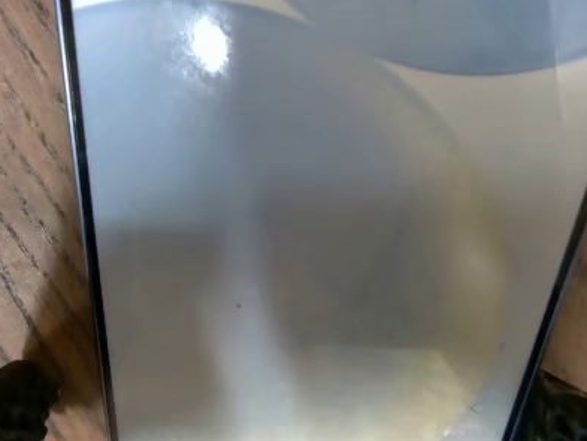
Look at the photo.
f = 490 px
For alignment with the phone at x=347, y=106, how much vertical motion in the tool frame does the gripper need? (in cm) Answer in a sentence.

In the wrist view, the vertical jog that puts the tool tip in line with the phone is 5.5 cm up.

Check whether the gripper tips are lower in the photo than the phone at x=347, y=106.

Yes.

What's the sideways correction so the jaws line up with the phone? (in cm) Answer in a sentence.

I need to move sideways to line up with the phone, and the move is 1.1 cm right.

